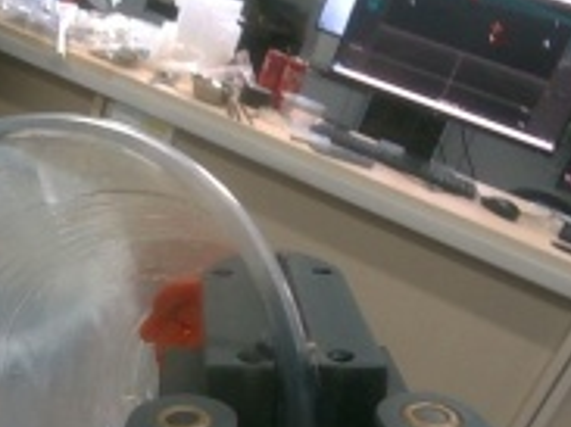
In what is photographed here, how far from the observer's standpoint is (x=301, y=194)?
1510 mm

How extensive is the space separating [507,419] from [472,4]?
94.9 cm

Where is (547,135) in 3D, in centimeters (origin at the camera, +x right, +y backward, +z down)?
(60.5, -168.9, -17.9)

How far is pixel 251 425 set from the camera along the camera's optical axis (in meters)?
0.078

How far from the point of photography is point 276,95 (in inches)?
69.44

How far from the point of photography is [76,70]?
5.019ft

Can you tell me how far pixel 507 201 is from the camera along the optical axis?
157.9 cm

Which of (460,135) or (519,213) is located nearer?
(519,213)

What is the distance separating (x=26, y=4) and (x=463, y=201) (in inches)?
44.15

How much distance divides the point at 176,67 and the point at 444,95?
66.2cm

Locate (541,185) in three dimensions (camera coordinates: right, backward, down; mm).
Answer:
(636, -1809, -67)

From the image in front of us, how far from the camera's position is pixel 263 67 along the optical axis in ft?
5.908

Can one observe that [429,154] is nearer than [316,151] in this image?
No

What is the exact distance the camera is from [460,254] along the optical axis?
143.5 centimetres

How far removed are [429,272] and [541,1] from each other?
687 mm

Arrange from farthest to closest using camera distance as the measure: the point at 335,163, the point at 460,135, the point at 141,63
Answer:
the point at 460,135 → the point at 141,63 → the point at 335,163

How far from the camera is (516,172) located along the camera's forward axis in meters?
1.823
